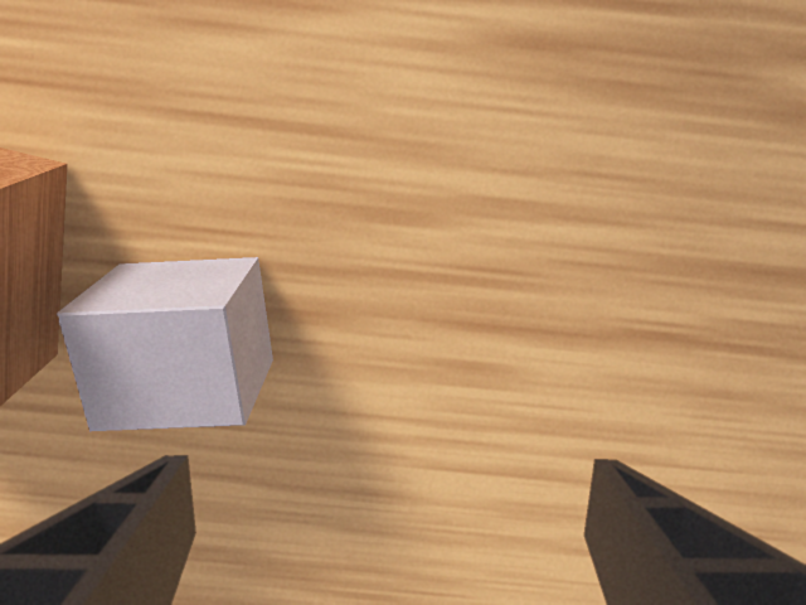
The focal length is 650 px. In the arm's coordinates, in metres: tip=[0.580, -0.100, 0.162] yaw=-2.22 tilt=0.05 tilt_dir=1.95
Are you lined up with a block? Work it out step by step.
Block: pixel (170, 344)
Going straight down, the gripper lands at: (399, 310)
Error right in the picture ≈ -0.056 m
Error up in the picture ≈ 0.005 m (measured in the arm's xy plane; from this camera angle, the point appears below the landing spot)
Picture right, in the arm's axes = (cos(yaw), sin(yaw)) = (cos(-2.22), sin(-2.22)) = (-0.605, -0.797)
Picture up, in the arm's axes = (-sin(yaw), cos(yaw)) = (0.797, -0.605)
Move = error right · picture right + error up · picture up = -0.056 · (-0.605, -0.797) + 0.005 · (0.797, -0.605) = (0.038, 0.042) m
New position = tip + move = (0.580, -0.100) + (0.038, 0.042) = (0.618, -0.058) m
Distance to move = √(0.038² + 0.042²) = 0.057 m
Lined up (within 0.02 m)? 0.057 ≥ 0.02, so no
